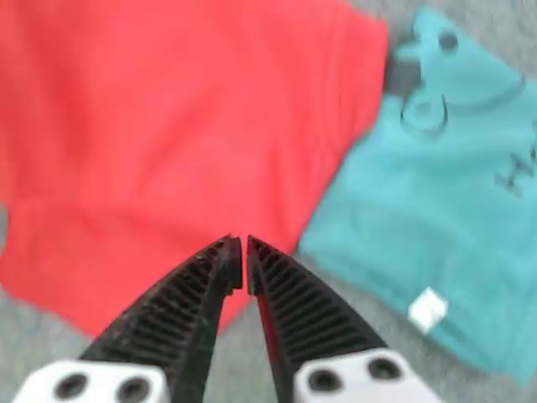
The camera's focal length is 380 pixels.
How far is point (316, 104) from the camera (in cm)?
20.5
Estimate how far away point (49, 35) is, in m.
0.178
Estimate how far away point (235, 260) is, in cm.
12.5
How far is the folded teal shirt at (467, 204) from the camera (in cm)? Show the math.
Physical span: about 14.3 cm
Edges: (411, 317), (530, 80)
Span in pixels = sqrt((530 - 411)^2 + (317 - 80)^2) = 265 px
Depth = focal length * physical span / span in pixels = 380 * 14.3 / 265 = 20.5 cm
